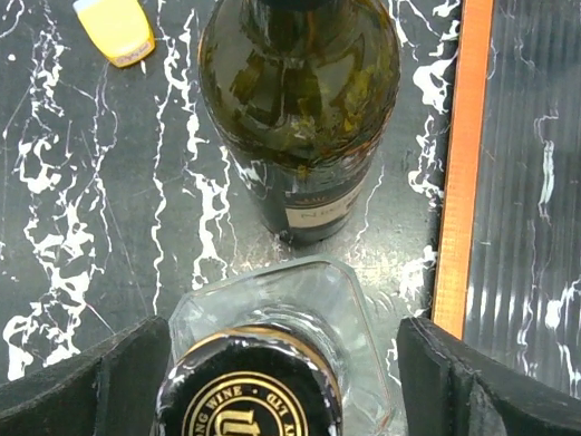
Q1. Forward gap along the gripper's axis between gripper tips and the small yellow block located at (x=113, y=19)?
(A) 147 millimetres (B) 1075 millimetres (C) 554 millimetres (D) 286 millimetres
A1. (D) 286 millimetres

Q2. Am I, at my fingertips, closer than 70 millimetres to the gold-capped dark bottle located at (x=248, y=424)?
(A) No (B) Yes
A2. (B) Yes

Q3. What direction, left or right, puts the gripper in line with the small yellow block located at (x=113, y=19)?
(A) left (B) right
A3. (A) left

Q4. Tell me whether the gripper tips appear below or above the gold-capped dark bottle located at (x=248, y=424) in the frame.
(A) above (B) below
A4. (A) above

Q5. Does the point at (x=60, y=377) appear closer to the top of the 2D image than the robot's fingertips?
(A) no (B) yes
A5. (A) no

